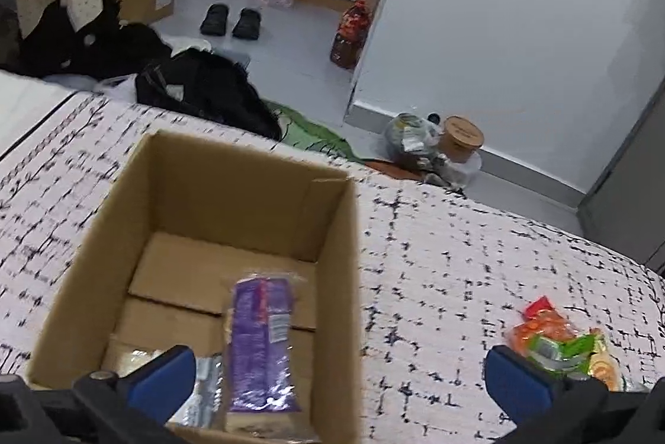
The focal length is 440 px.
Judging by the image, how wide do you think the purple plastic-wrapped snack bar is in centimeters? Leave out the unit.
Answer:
3.7
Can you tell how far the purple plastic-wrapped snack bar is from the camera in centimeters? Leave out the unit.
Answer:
24.7
